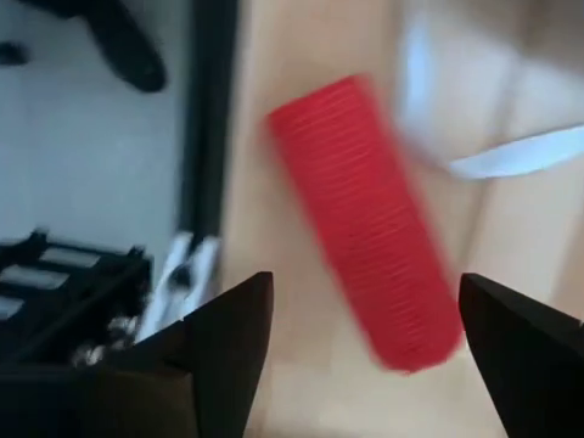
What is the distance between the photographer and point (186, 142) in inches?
6.48

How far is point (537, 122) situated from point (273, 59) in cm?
10.4

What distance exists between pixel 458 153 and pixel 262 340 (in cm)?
10.6

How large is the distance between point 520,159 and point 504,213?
0.073ft

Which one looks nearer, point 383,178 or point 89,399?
point 89,399

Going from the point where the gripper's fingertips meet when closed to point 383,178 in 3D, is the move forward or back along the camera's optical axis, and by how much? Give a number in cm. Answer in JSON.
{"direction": "forward", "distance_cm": 3.4}

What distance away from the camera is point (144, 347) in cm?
6.6

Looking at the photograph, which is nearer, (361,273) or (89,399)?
(89,399)

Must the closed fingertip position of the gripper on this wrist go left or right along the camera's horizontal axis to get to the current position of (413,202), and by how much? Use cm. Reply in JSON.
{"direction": "right", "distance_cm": 2.4}

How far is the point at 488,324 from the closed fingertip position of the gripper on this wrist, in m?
0.03

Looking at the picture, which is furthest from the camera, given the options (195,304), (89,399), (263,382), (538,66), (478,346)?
(263,382)

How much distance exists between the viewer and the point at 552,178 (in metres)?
0.15

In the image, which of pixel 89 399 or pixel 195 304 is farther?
pixel 195 304

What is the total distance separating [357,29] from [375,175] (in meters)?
0.06

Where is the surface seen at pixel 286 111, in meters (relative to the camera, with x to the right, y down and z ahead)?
(-0.002, -0.038, 0.141)

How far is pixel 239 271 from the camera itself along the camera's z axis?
17.8 cm

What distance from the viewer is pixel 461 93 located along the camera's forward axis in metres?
0.14

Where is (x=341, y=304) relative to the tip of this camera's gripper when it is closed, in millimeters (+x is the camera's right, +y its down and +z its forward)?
(1, 19, 68)

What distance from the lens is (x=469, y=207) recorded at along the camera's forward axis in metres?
0.15

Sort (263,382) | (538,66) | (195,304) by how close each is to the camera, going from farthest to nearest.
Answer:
(263,382) > (195,304) > (538,66)

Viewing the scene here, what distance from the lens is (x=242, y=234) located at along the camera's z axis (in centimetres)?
17.3

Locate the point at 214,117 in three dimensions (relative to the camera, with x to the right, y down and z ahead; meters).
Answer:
(-0.030, -0.040, 0.160)

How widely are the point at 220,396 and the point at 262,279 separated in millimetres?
34

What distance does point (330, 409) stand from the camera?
192 mm

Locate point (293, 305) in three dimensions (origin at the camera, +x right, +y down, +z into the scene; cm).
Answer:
(0.1, 3.9, 17.9)

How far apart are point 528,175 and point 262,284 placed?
119 millimetres

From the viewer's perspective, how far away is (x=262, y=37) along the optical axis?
0.490ft
